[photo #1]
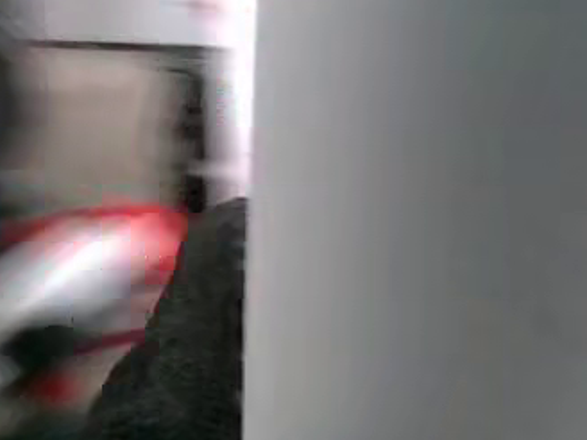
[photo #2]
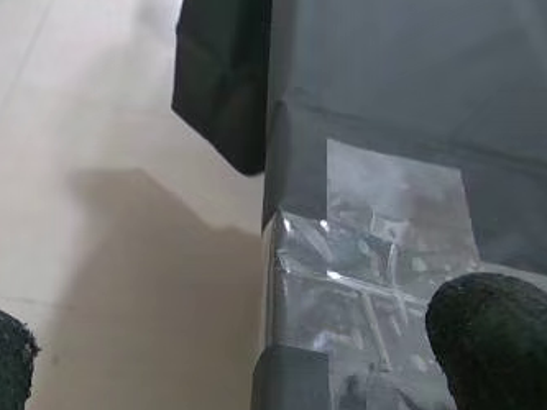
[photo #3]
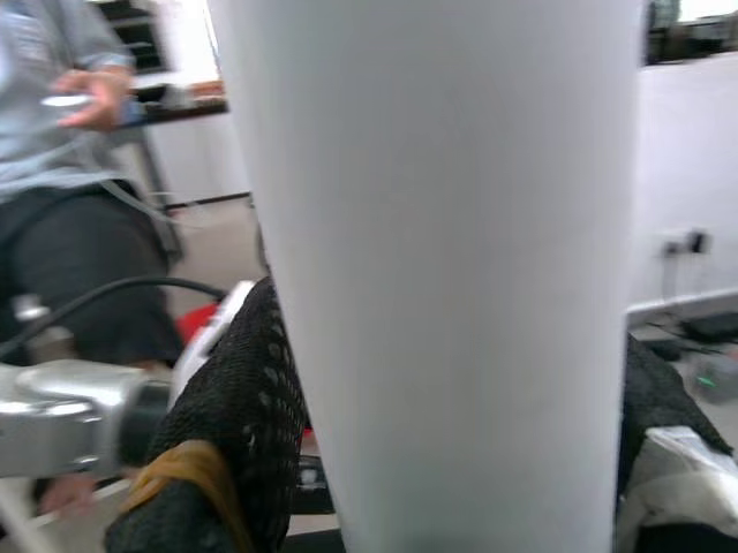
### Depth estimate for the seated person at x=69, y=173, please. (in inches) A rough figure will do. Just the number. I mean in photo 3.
36

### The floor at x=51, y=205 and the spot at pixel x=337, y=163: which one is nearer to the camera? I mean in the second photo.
spot at pixel x=337, y=163

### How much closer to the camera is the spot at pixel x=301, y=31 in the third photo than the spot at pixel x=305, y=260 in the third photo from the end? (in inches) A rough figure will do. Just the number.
1

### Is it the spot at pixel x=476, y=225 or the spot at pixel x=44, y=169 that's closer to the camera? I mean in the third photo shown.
spot at pixel x=476, y=225

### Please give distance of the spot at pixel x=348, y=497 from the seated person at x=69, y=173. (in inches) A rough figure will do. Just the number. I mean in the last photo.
42

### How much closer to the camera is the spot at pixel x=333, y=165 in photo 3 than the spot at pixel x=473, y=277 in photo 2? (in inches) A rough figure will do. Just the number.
2

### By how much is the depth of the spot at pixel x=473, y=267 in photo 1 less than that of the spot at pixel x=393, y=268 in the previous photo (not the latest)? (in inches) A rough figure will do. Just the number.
9

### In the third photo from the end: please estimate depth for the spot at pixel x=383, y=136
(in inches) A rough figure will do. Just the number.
3

